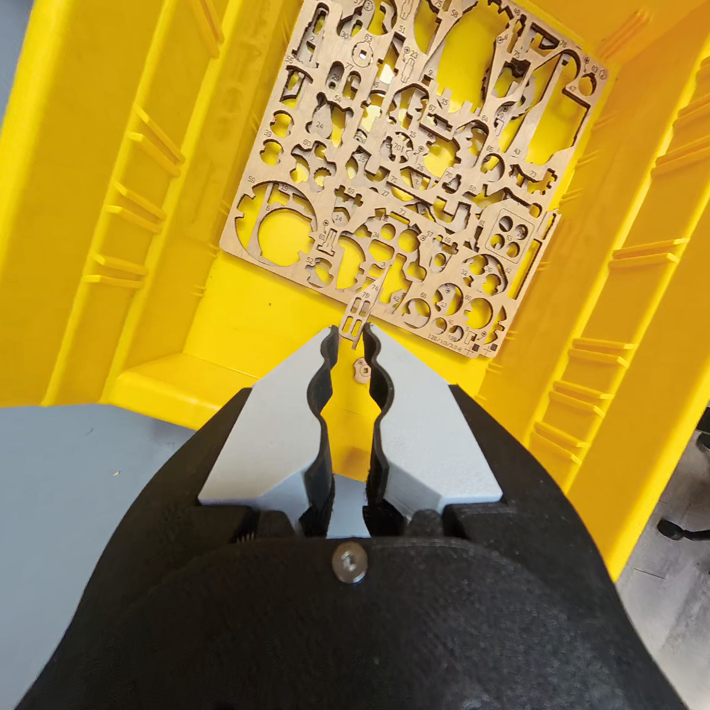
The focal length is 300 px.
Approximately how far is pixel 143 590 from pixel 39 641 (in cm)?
25.6

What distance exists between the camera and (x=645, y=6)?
0.506 ft

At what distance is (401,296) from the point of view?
0.180 meters

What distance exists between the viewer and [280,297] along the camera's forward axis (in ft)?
0.576

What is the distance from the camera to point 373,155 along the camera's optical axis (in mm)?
162

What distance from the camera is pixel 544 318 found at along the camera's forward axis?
0.562 feet

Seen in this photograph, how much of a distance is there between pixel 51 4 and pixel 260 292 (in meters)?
0.116

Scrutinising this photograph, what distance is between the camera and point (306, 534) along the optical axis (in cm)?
19.2

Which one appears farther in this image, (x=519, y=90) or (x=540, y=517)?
(x=519, y=90)

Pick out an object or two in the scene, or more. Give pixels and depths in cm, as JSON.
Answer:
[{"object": "punched-out plywood parts sheet", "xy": [403, 173], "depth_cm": 17.5}, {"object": "yellow bin", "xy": [134, 192], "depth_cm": 10.1}]

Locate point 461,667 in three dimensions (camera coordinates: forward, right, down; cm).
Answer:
(4.0, 1.4, 4.2)

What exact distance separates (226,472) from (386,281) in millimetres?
142

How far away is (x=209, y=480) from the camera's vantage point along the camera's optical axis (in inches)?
2.67

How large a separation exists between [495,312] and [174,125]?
0.587ft

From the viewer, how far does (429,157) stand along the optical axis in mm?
175

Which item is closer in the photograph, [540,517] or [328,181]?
[540,517]

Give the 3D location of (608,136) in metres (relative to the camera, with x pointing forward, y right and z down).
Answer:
(0.172, 0.147, -0.126)

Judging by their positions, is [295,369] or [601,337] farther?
[601,337]
